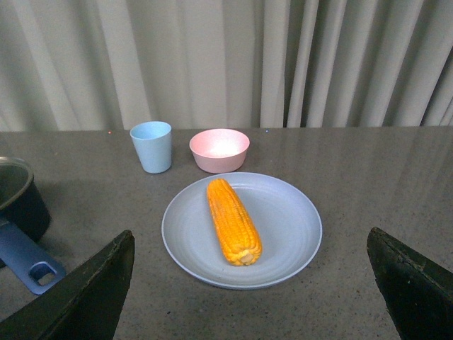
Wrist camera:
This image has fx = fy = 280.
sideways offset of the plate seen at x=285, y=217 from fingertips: right: 3 inches
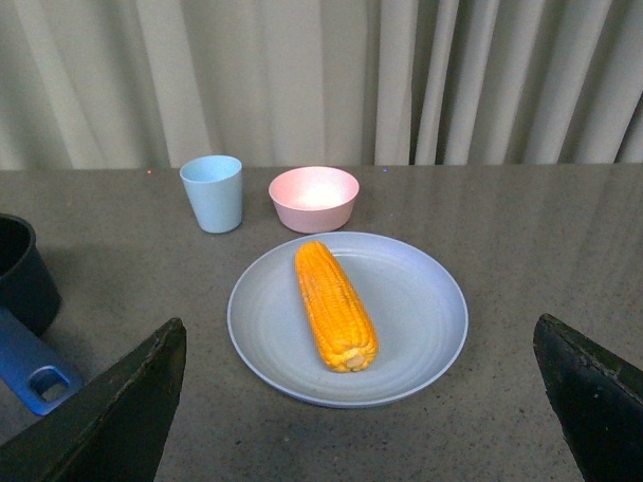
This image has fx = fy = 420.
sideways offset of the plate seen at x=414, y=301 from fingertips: right: 3 inches
